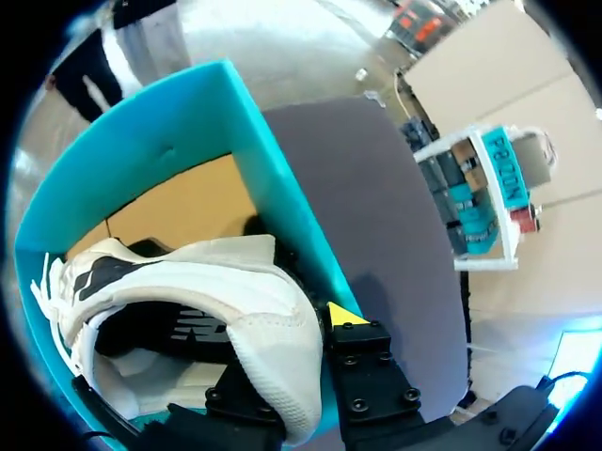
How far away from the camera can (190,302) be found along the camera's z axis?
0.064 meters

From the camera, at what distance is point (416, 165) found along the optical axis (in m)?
0.346

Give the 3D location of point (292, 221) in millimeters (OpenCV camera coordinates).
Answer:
(-14, -6, 125)

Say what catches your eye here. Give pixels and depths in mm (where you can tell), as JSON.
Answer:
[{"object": "white shoe", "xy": [216, 282]}, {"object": "teal shoebox", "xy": [188, 103], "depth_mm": 119}]

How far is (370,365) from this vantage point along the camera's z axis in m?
0.064

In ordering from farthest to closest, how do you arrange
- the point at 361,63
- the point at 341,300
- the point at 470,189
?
the point at 361,63
the point at 470,189
the point at 341,300

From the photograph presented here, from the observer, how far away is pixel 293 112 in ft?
0.890

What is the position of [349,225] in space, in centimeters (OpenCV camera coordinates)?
(5.0, -0.8, 27.7)

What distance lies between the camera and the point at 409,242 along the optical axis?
1.023 feet

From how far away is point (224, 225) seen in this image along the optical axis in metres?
0.217

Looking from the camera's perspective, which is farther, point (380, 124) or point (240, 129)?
point (380, 124)

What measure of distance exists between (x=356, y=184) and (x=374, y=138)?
0.110 meters

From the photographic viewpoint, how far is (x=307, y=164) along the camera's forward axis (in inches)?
10.50

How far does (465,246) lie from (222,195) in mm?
1348

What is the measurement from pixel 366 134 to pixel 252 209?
0.234 m

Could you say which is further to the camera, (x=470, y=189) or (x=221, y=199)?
(x=470, y=189)

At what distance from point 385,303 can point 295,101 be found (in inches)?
54.04

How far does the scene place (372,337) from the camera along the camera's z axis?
2.93 inches
